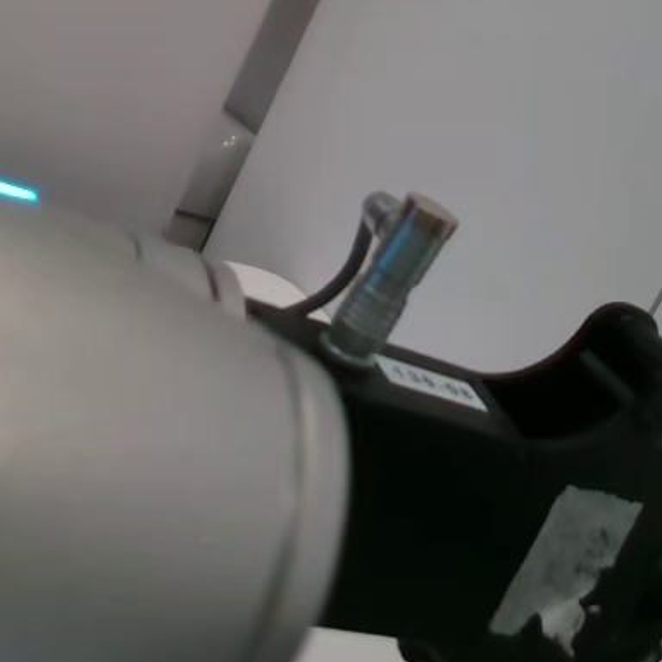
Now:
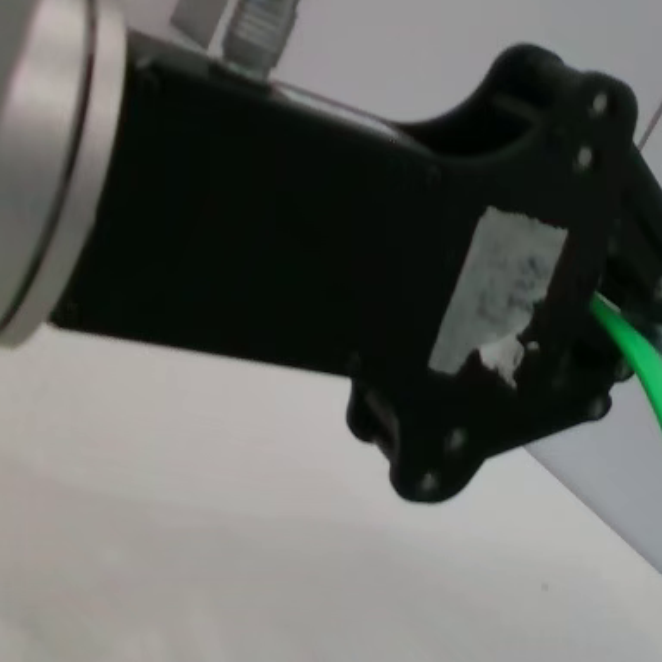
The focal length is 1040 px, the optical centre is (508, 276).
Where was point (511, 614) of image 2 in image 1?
out of view
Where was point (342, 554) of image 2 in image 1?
out of view
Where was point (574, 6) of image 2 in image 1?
[615, 119]
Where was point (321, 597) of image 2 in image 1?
out of view
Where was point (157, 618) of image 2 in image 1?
out of view
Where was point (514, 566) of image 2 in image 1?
out of view
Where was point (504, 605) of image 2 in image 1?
out of view
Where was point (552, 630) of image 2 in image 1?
out of view
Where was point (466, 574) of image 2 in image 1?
out of view
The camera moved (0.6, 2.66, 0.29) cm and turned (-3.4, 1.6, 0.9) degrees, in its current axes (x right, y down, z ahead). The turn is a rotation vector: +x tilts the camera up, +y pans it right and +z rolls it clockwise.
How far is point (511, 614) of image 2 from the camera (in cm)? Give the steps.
Match in image 1: out of view, so can't triangulate
Depth by eye ≈ 39.4 cm
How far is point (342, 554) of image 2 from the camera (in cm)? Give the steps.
Match in image 1: out of view, so can't triangulate
Depth by eye ≈ 37.3 cm
